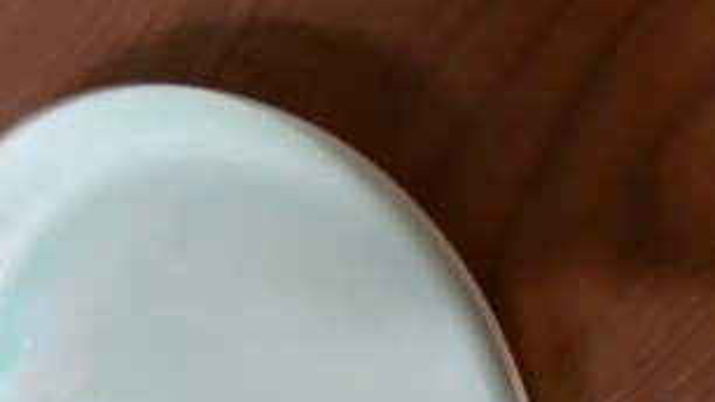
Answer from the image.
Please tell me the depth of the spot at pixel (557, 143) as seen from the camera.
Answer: around 0.160 metres
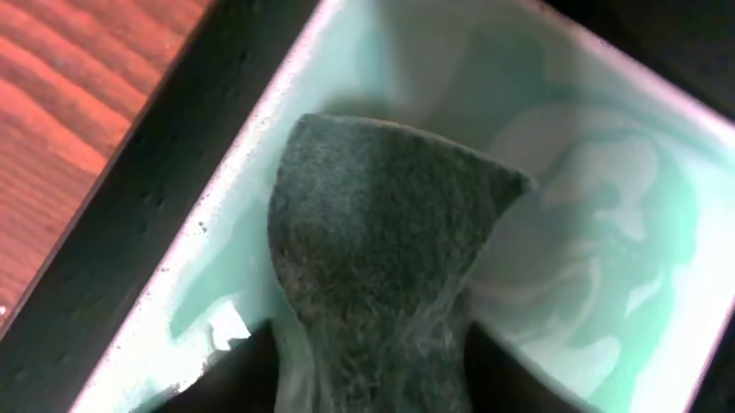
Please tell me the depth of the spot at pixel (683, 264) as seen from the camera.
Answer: around 0.128 metres
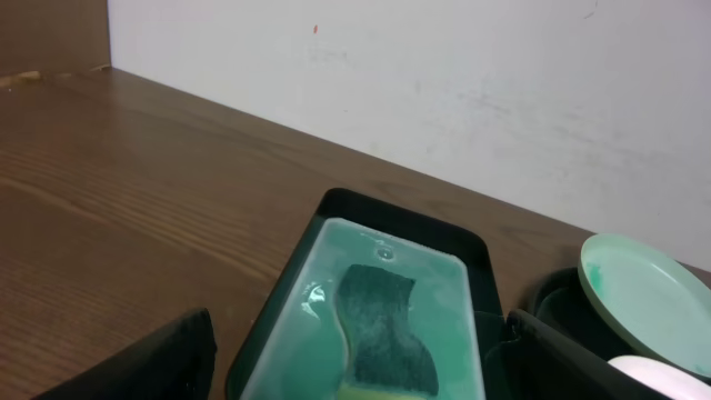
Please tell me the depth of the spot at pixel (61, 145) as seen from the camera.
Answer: around 0.409 metres
